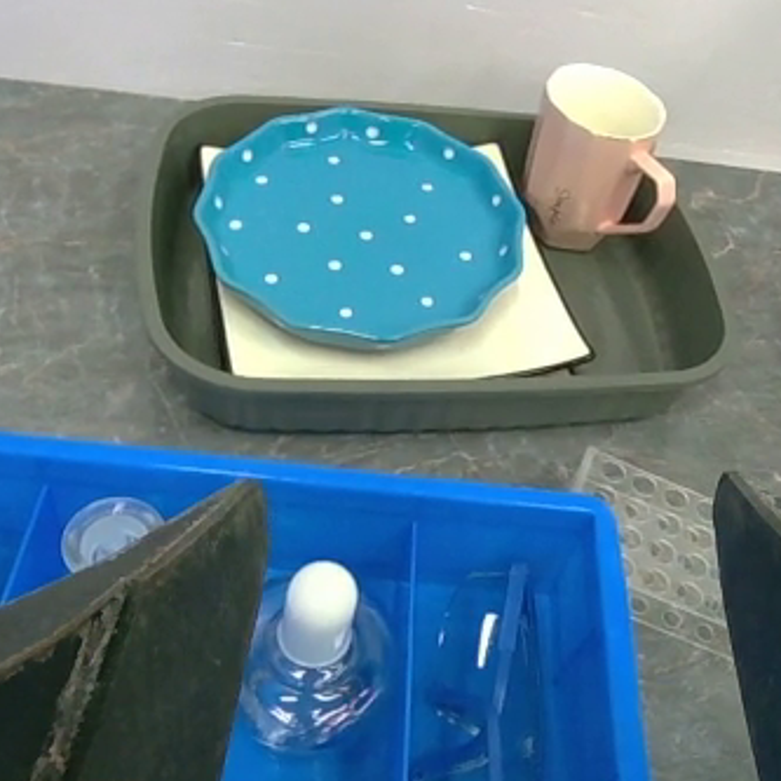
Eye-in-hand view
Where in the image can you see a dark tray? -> [653, 327]
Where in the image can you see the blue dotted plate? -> [360, 226]
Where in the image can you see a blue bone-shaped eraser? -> no blue bone-shaped eraser in this image
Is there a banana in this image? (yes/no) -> no
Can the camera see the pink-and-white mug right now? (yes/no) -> yes
